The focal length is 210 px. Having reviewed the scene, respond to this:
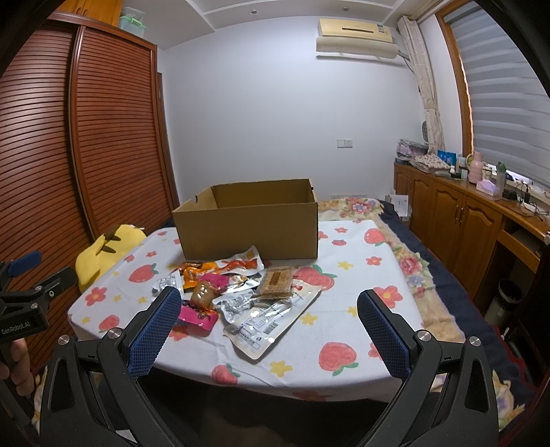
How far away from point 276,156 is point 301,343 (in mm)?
2092

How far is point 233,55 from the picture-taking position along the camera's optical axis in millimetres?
1693

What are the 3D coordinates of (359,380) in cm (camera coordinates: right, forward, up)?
(10.3, 18.0, -17.4)

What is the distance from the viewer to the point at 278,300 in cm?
28.1

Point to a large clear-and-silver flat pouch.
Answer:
(272, 320)

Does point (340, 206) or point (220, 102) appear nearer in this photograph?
point (340, 206)

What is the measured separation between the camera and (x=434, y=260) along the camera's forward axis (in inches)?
28.55

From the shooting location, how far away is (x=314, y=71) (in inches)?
66.94

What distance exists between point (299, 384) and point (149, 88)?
162.6cm

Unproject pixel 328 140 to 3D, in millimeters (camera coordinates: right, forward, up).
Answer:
(606, 1999, 900)

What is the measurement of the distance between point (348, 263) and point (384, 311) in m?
0.339

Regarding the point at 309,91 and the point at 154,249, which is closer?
the point at 154,249

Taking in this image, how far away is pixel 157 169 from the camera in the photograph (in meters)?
1.231

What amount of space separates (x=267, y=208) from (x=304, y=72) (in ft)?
6.809

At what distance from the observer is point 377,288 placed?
318mm

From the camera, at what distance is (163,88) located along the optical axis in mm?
1888

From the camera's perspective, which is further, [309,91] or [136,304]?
[309,91]

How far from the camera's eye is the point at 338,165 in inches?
82.30
